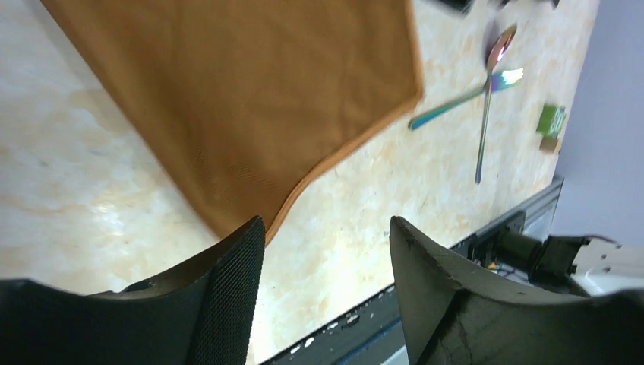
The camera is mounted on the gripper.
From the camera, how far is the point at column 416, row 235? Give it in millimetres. 117 mm.
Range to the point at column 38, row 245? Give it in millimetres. Somewhere near 171 mm.
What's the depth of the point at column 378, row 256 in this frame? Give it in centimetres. Its depth is about 37.4 cm.
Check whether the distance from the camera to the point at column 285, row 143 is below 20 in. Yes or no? yes
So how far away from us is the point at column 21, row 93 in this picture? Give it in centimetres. Roughly 15.0 cm from the viewpoint.
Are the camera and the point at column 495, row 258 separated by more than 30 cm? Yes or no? yes
